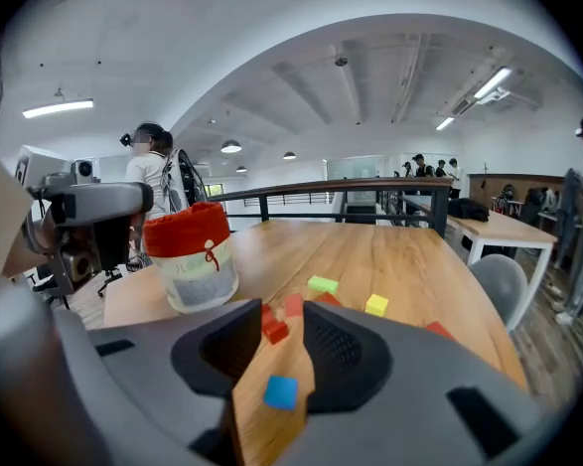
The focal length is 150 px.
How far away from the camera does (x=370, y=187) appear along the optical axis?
2.678 feet

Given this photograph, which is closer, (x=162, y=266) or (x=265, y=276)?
(x=162, y=266)

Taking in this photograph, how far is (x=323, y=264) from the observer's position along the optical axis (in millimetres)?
418

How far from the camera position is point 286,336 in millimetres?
207

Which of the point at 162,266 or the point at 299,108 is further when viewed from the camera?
the point at 299,108

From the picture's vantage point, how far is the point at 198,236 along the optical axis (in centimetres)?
22.9

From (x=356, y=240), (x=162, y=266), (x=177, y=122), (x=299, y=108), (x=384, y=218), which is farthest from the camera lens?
(x=299, y=108)

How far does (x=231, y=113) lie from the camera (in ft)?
10.959

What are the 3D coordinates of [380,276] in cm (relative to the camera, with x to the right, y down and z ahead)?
(21.7, 10.6, 33.0)

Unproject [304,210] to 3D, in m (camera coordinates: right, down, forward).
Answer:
(0.576, -1.019, 6.639)

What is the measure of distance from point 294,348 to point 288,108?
5370 mm

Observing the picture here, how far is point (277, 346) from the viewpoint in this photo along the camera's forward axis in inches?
7.58

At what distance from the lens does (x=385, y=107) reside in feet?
11.773

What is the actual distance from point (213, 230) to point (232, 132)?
5.807 metres

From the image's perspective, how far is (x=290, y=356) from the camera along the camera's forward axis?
17.6 centimetres

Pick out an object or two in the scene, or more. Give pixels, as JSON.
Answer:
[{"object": "blue block", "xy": [280, 392]}]

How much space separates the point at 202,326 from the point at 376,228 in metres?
0.783

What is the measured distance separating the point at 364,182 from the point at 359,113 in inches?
198.68
